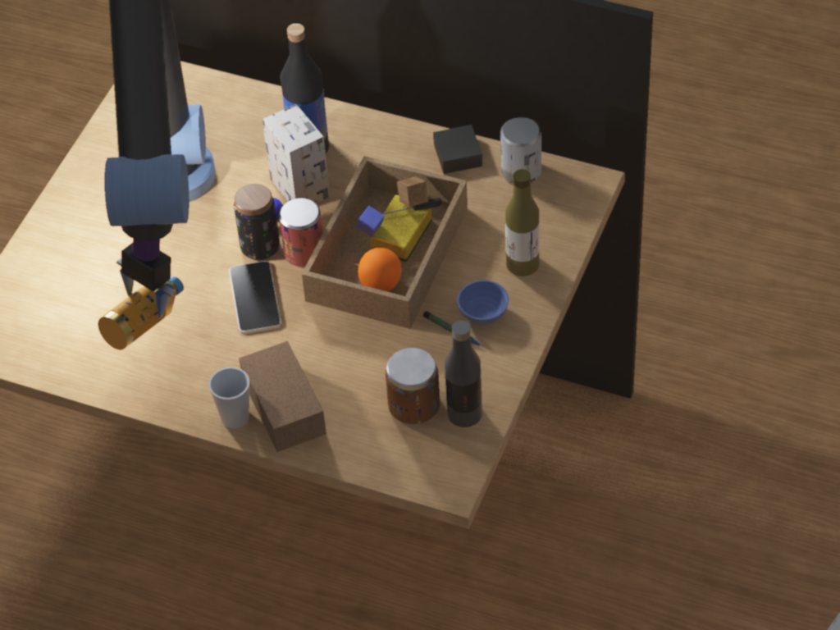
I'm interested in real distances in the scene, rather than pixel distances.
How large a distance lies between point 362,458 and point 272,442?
157mm

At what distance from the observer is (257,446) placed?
3.753 meters

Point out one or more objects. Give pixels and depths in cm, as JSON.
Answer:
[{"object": "jar", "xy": [256, 221], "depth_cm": 393.4}, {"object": "screwdriver", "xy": [422, 206], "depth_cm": 401.3}]

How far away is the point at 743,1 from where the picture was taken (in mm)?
5550

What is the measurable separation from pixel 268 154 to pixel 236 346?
40.0 centimetres

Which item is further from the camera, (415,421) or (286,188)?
(286,188)

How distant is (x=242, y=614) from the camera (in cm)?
447.0

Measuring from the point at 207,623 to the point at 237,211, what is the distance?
962 millimetres

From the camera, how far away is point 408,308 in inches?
151.99

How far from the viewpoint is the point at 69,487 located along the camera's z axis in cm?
468.7

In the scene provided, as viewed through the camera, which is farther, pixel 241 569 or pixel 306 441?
pixel 241 569

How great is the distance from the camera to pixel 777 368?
480.9 cm

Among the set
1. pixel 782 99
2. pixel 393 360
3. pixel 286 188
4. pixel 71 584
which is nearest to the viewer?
pixel 393 360

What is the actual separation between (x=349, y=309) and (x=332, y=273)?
97mm

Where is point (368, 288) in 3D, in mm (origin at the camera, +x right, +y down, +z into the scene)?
(-89, -46, 3868)

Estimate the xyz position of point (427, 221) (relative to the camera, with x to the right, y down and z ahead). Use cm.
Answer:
(1.4, -16.9, 403.8)

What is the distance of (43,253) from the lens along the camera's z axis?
13.296 feet

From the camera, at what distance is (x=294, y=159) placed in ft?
13.074
